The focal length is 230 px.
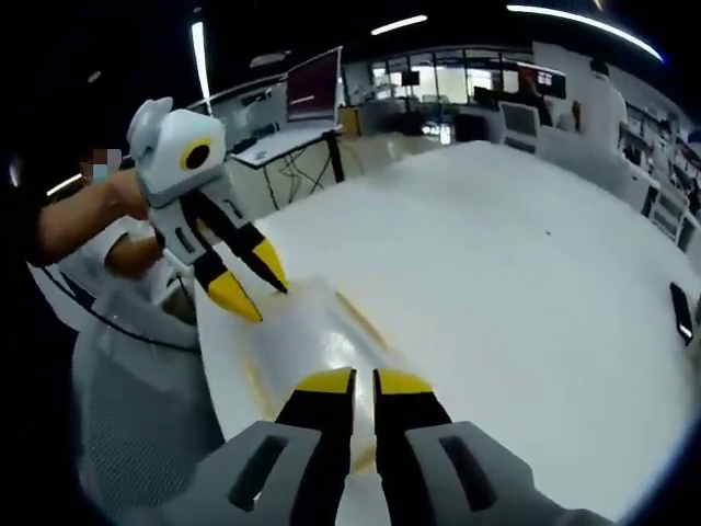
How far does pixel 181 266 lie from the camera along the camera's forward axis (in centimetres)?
13.6

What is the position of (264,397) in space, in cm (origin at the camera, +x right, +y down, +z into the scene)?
(-10.4, 14.3, 21.0)

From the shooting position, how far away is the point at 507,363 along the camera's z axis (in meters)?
0.194

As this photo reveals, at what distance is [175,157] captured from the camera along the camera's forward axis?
111 mm

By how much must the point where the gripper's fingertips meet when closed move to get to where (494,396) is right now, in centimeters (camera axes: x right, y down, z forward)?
(12.0, 7.1, 4.6)

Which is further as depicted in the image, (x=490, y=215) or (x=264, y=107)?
(x=264, y=107)

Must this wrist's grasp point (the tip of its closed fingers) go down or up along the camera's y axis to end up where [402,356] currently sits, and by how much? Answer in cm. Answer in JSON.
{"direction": "down", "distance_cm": 3.9}

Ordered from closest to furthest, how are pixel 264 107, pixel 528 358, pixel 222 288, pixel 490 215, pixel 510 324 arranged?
pixel 222 288 → pixel 528 358 → pixel 510 324 → pixel 490 215 → pixel 264 107

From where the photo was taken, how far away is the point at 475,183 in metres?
0.506

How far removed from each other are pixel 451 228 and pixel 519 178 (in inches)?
14.95

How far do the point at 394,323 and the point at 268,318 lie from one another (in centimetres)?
16.7

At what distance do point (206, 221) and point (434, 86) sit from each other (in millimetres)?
5027

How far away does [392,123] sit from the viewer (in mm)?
4241

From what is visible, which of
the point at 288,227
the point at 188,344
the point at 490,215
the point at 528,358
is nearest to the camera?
the point at 528,358

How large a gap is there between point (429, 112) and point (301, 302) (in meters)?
4.951

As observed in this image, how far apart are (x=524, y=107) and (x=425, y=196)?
1.948m

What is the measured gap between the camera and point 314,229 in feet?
1.445

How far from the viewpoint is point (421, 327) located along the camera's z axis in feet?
0.824

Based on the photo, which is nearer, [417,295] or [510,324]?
[510,324]

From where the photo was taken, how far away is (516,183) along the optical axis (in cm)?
49.1

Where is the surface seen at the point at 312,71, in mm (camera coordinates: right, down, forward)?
(-147, -605, 520)

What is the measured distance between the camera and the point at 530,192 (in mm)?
451

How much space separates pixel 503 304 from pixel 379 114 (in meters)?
5.138

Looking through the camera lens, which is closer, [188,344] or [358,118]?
[188,344]

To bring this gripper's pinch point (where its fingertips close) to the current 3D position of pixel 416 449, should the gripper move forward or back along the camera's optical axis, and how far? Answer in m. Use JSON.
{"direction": "back", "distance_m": 0.082}

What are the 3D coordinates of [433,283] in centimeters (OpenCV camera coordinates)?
(9.6, 2.2, 29.5)

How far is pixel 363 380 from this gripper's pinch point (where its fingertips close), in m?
0.106
